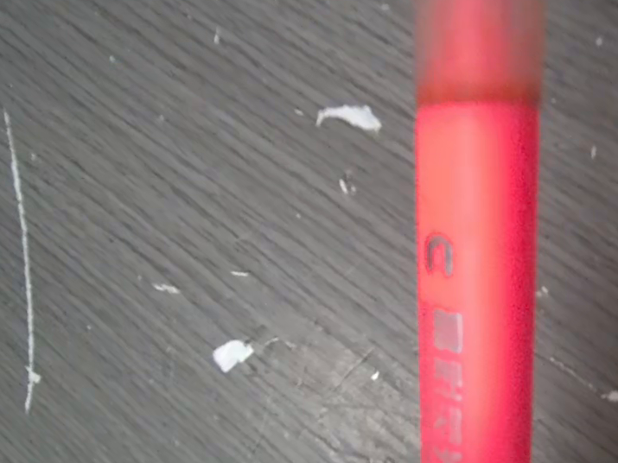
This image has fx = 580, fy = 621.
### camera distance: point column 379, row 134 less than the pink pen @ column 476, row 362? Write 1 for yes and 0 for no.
0

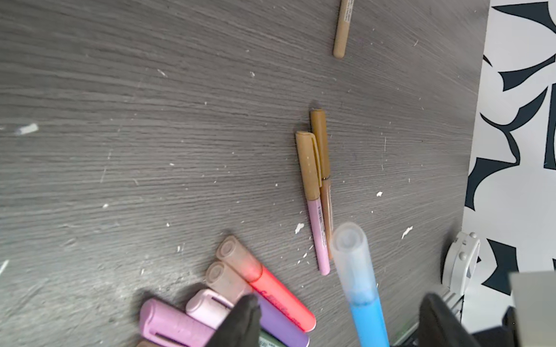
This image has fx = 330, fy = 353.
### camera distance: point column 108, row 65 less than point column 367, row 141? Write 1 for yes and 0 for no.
1

